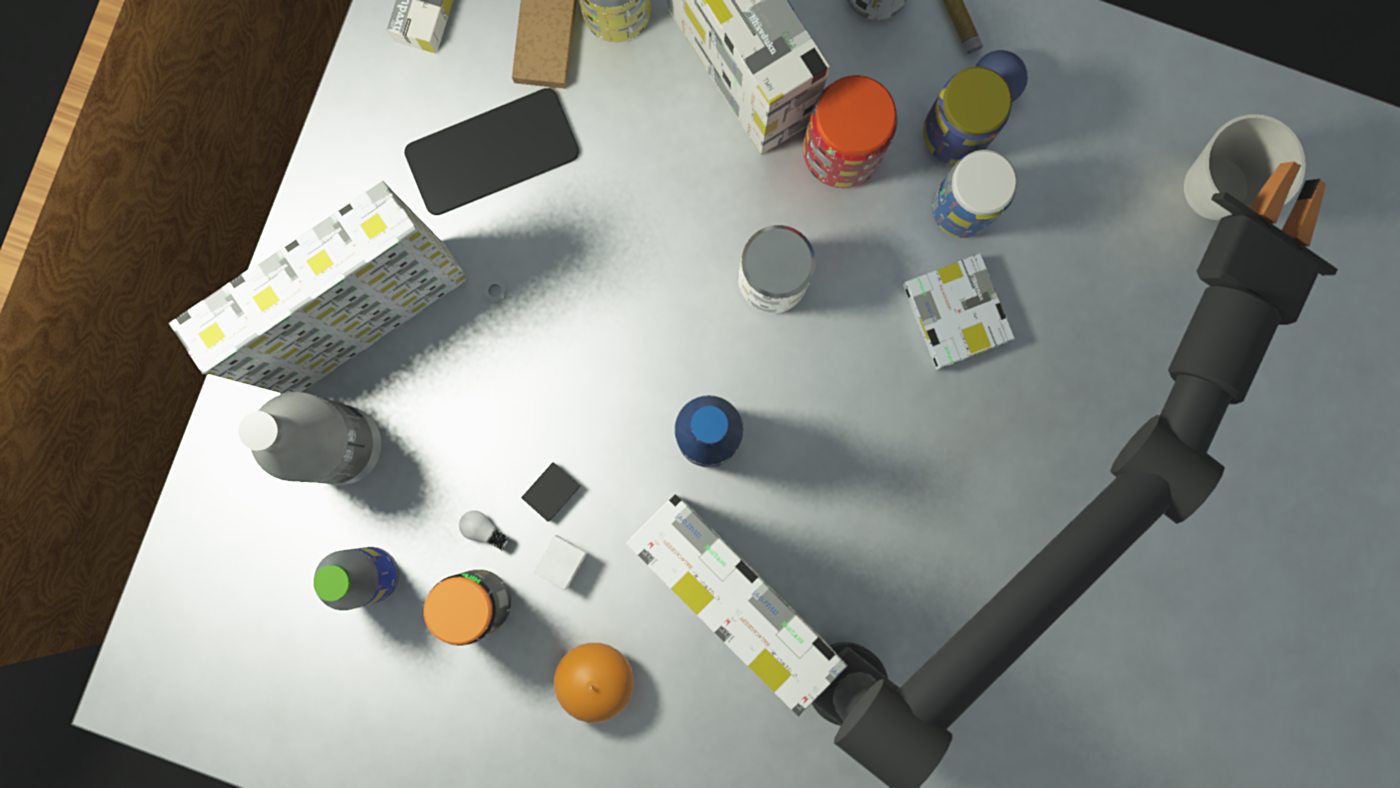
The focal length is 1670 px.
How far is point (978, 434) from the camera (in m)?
1.59
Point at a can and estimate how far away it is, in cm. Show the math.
Location: (776, 268)
Edges: (742, 252), (807, 285)
Size in the image = sqrt((807 - 742)**2 + (285 - 252)**2) = 73 px
Physical size ~ 6.5 cm
Depth = focal length * physical size / size in the image = 1670 * 6.5 / 73 = 148.7 cm
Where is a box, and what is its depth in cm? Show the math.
Location: (737, 604)
Edges: (651, 518), (823, 690)
Size in the image = sqrt((823 - 651)**2 + (690 - 518)**2) = 243 px
Physical size ~ 18.9 cm
Depth = focal length * physical size / size in the image = 1670 * 18.9 / 243 = 129.9 cm
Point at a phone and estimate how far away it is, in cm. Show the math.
Location: (491, 152)
Edges: (415, 182), (567, 121)
Size in the image = sqrt((567 - 415)**2 + (182 - 121)**2) = 164 px
Physical size ~ 15.7 cm
Depth = focal length * physical size / size in the image = 1670 * 15.7 / 164 = 159.9 cm
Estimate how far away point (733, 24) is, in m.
1.40
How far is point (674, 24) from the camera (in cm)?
161.2
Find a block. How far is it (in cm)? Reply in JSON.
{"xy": [550, 491], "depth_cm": 156.4}
